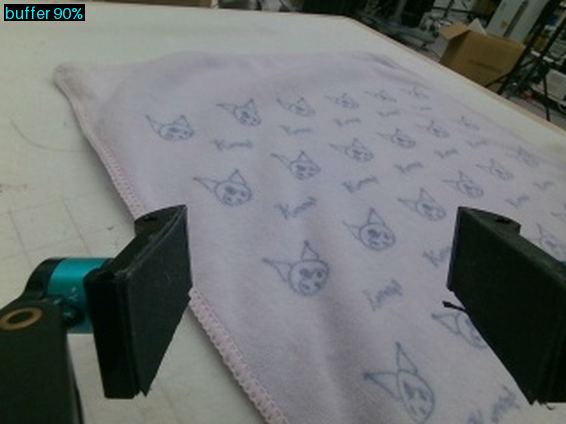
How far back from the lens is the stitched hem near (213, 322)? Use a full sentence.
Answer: The photo places the stitched hem near (213, 322) at a depth of 14.1 cm.
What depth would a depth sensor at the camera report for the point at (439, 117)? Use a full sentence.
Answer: Seen from the camera, the point at (439, 117) lies at a depth of 35.9 cm.
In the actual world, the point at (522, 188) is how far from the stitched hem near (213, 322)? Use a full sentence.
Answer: As the crow flies, the point at (522, 188) to the stitched hem near (213, 322) is 26.0 cm.
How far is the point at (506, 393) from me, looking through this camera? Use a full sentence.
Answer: Seen from the camera, the point at (506, 393) lies at a depth of 14.9 cm.
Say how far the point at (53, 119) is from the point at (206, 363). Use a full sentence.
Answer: The point at (53, 119) and the point at (206, 363) sit about 16.4 cm from each other.
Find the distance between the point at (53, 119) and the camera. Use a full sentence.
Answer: The depth of the point at (53, 119) is 20.9 cm.
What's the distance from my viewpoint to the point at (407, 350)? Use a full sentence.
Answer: In camera coordinates, the point at (407, 350) has a depth of 15.3 cm.
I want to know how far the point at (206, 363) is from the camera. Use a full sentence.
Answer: Looking through the camera, the point at (206, 363) is about 12.9 cm away.
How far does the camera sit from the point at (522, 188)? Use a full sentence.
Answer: Along the camera's viewing axis, the point at (522, 188) is 28.8 cm out.
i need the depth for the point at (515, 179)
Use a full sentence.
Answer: The depth at the point at (515, 179) is 29.8 cm.
